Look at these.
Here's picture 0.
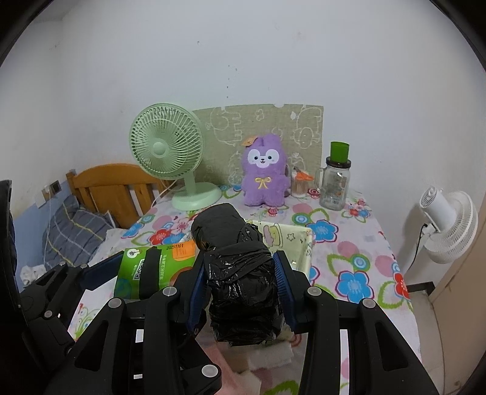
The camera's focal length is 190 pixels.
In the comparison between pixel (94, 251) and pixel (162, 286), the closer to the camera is pixel (162, 286).
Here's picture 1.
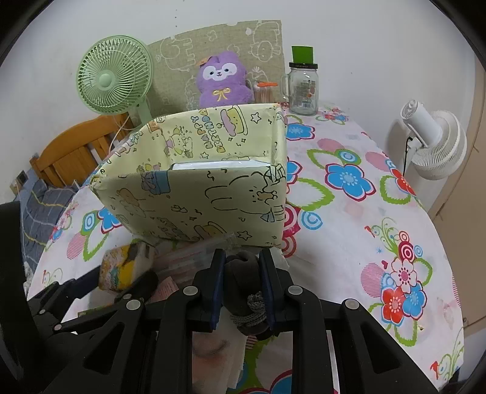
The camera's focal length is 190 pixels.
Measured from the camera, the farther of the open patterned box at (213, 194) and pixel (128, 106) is pixel (128, 106).
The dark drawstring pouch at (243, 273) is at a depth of 10.3 cm.
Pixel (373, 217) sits 18.9 cm from the camera.
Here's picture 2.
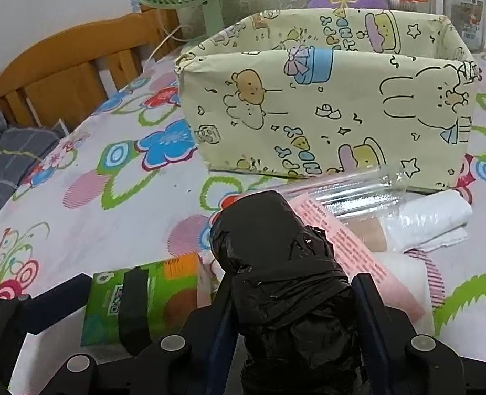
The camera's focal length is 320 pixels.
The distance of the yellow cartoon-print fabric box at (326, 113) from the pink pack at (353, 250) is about 8.7 cm.
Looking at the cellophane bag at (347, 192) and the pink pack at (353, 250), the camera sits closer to the pink pack.
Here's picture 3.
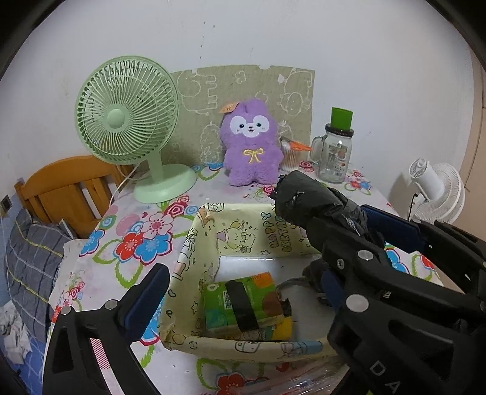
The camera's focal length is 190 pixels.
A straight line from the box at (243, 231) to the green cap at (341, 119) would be 33.8 cm long.
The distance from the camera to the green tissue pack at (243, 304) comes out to 16.4 cm.
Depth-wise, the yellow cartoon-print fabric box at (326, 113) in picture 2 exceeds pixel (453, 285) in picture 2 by 4.0 cm.
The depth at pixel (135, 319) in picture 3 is 6.2 cm.
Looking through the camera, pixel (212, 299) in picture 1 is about 7.0 cm away.
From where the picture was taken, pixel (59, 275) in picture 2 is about 22.0 cm away.
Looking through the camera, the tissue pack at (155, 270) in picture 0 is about 12.7 cm away.
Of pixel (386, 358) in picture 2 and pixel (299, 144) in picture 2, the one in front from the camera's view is pixel (386, 358) in picture 2.
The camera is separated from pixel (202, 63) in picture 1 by 39.8 cm.
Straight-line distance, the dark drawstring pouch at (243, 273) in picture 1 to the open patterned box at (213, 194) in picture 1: 5.9 cm.
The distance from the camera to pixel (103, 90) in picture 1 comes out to 27.4 cm.
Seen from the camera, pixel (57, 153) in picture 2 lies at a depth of 38.3 cm.
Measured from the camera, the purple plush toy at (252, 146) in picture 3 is 39.0 cm away.
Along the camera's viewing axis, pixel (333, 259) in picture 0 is 33.5 cm out.
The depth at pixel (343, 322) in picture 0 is 6.1 cm.
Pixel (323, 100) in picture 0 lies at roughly 46.1 cm from the camera.
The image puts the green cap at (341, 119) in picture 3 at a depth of 34.0 cm.
